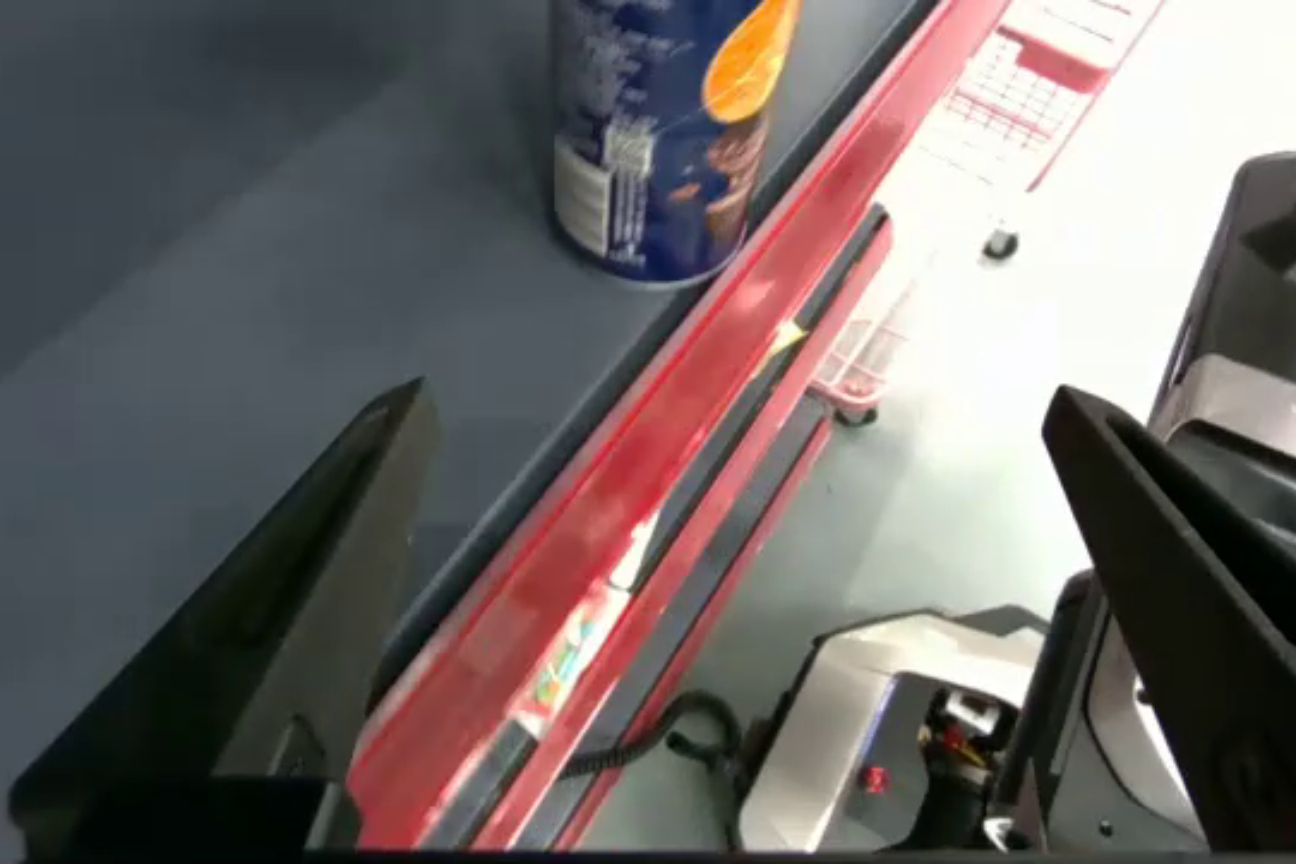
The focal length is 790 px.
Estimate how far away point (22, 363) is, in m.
0.221
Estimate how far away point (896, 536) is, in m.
1.259
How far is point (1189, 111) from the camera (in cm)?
190.4
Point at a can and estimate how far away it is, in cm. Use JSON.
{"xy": [670, 63], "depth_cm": 18.6}
